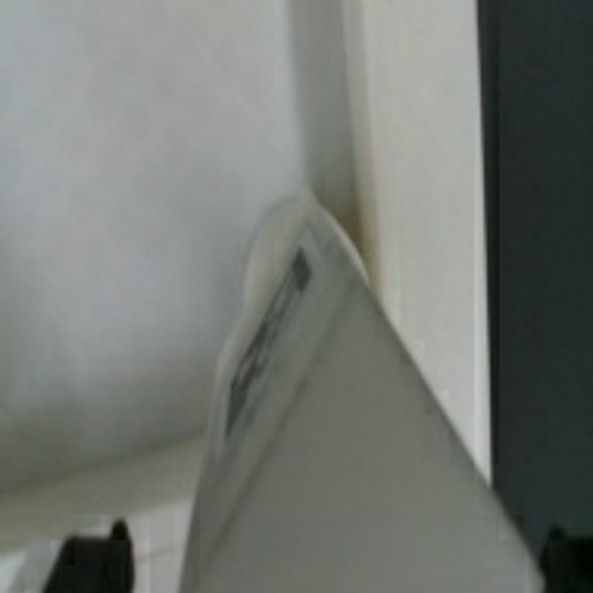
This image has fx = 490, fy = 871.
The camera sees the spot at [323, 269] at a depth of 68 millimetres.
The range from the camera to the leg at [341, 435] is 54 millimetres.
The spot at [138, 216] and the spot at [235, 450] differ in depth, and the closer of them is the spot at [235, 450].
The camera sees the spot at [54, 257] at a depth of 136 millimetres.
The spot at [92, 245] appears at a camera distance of 136 millimetres.
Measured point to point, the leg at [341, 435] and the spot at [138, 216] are 97 millimetres apart.
